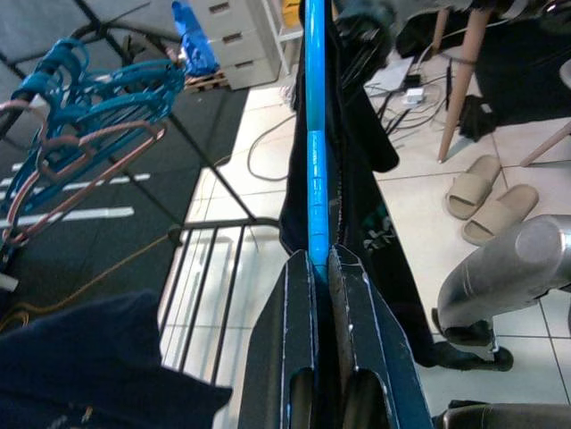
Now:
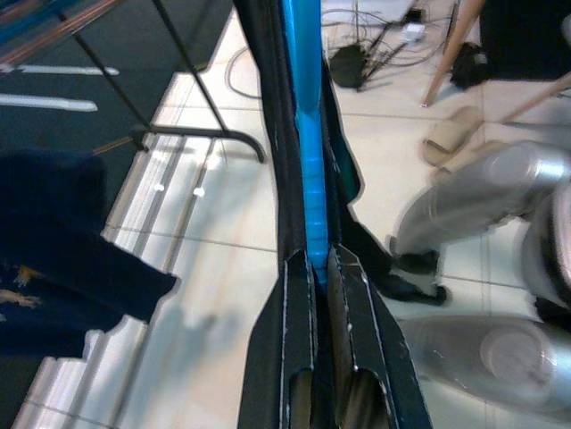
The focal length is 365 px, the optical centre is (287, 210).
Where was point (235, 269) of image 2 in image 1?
hidden
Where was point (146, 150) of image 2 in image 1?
[182, 245]
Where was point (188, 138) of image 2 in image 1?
[219, 230]
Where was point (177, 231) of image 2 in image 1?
[220, 322]
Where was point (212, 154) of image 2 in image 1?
[243, 240]
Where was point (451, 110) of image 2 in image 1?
[468, 162]
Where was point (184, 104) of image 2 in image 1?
[210, 196]
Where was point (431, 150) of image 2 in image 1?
[455, 204]
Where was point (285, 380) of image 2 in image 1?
on the gripper
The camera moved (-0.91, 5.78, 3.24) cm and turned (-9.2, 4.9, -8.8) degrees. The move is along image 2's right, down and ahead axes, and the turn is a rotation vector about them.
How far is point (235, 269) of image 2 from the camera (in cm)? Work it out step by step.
Same point in image 1: hidden, so can't triangulate
Estimated depth ≈ 104.9 cm
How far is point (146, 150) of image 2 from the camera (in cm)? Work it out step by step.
Same point in image 1: (182, 245)
Lens distortion: small
Corrected for the turn = (182, 245) rotated by (9.2, -4.9, 8.8) degrees = (147, 167)
Disparity in y = 167 - 150 = 17 px
Pixels from centre = 167 - 210 = -43 px
Depth = (focal length × move down - pixels from centre × move ahead) / disparity = (365 × 5.78 - (-43) × 3.24) / 17 = (2109.7 - (-139.32)) / 17 = 2249.02 / 17 = 132.3 cm
